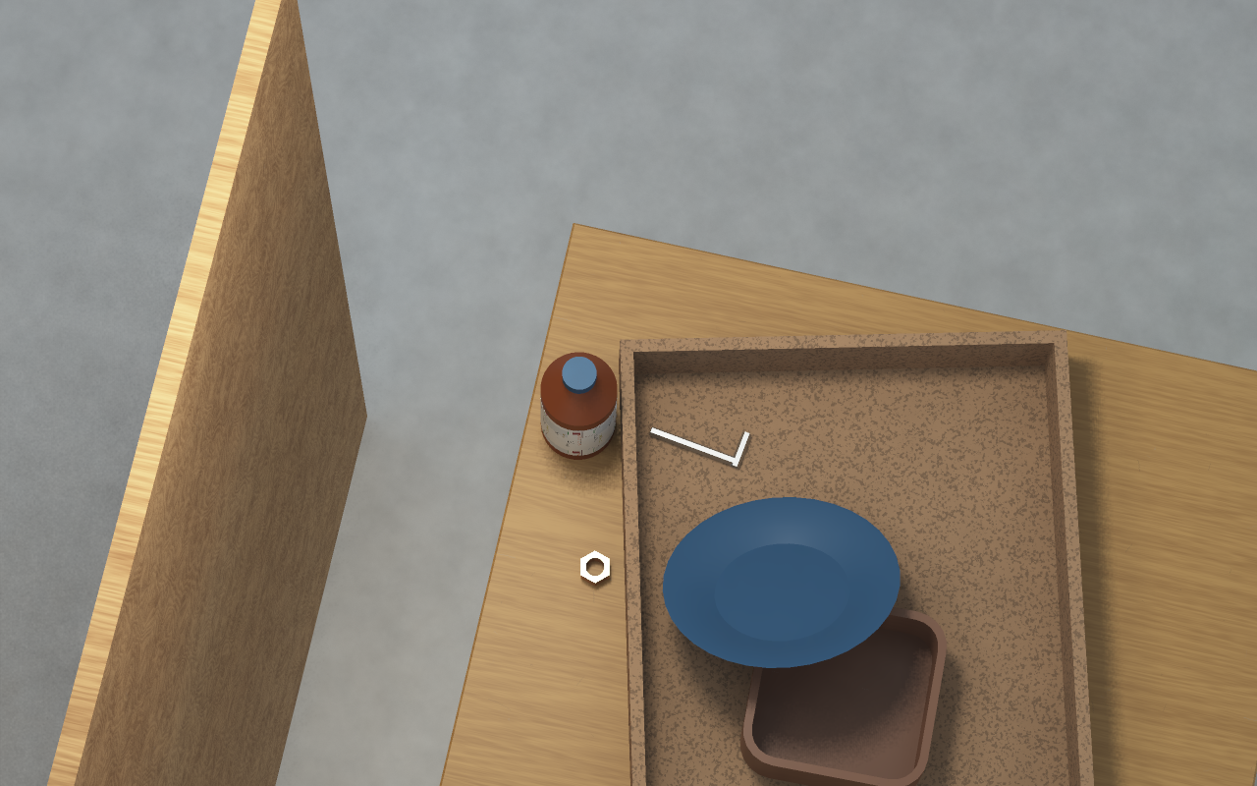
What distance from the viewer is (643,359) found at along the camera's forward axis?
3.519 meters

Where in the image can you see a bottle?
(578,405)

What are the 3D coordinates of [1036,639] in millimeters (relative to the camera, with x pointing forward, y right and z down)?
(3504, 365, 220)

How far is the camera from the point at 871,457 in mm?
3548

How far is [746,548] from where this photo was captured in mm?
3485

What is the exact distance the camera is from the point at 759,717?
3477mm

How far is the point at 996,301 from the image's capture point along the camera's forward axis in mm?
4527

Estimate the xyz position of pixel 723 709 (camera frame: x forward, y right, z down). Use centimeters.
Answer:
(348.1, 8.4, 28.1)

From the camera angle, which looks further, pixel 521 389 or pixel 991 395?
pixel 521 389

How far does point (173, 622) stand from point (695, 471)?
20.35 inches

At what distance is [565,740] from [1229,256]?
1391mm

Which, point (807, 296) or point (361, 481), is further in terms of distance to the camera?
point (361, 481)

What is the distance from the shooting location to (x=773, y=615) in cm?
342.4

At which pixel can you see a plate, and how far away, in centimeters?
[781,582], 345.3 centimeters

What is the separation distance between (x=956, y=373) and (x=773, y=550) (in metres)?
0.249

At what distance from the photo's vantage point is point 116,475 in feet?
14.600

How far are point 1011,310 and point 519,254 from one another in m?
0.571

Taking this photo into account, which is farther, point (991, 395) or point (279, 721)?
point (279, 721)

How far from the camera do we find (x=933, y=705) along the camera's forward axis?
134.82 inches
